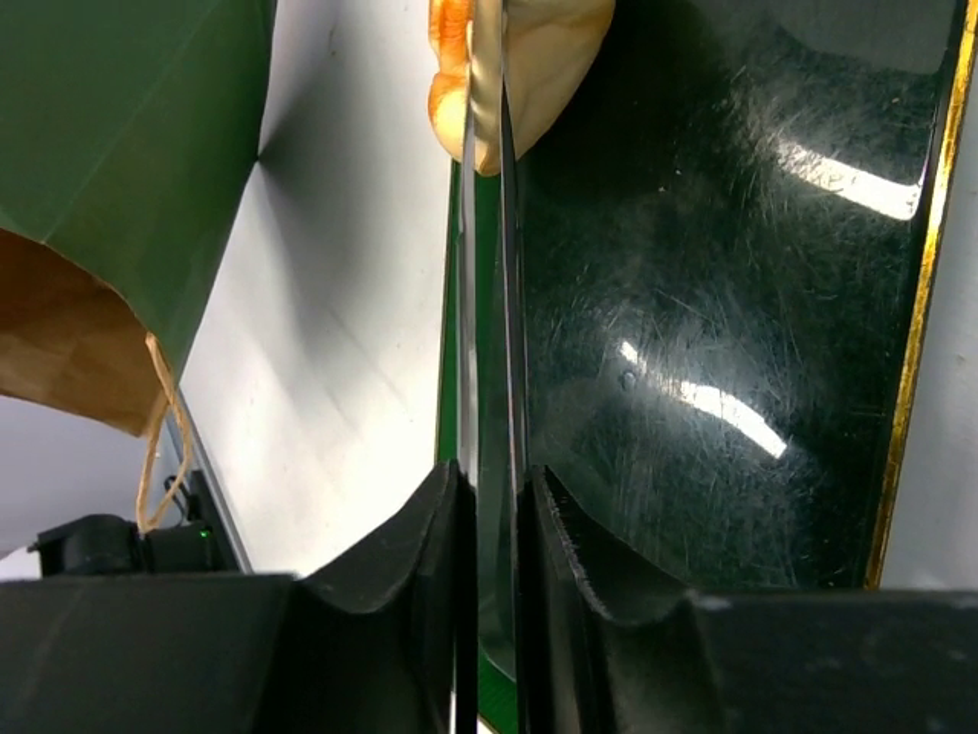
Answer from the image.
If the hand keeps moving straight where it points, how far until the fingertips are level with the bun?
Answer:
About 110 mm
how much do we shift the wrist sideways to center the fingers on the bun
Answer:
Right 17 mm
